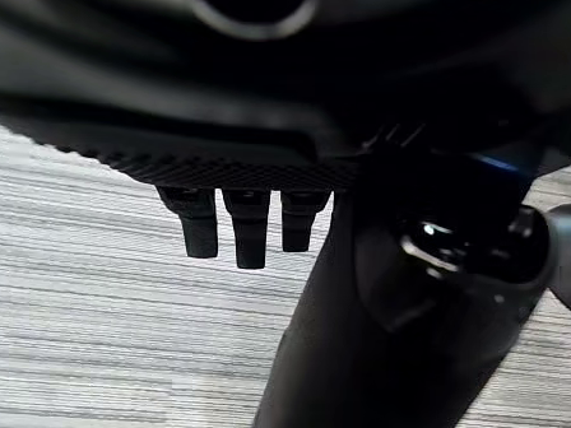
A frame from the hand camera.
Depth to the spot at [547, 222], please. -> Roughly 7.4 cm
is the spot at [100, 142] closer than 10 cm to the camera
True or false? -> True
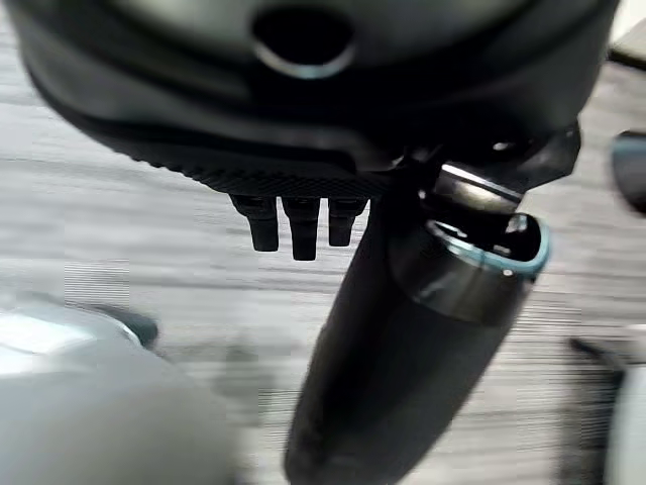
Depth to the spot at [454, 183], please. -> Roughly 6.9 cm
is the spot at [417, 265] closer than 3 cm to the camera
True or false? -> False
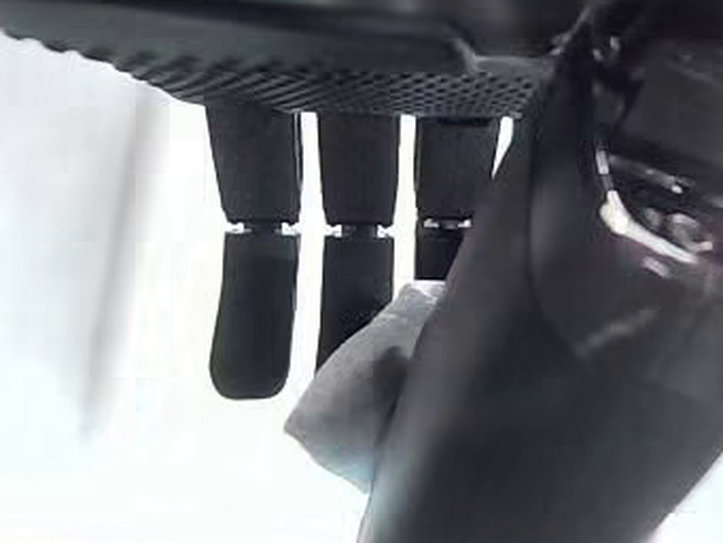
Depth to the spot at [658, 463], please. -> Roughly 7.3 cm
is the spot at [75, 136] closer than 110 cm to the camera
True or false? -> True
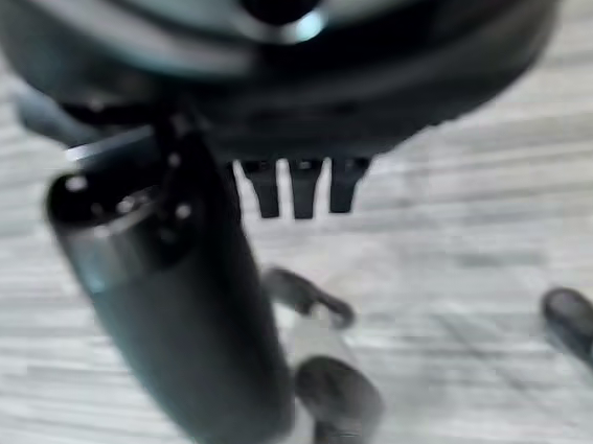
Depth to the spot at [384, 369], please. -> Roughly 59.1 cm
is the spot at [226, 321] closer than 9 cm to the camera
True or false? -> True
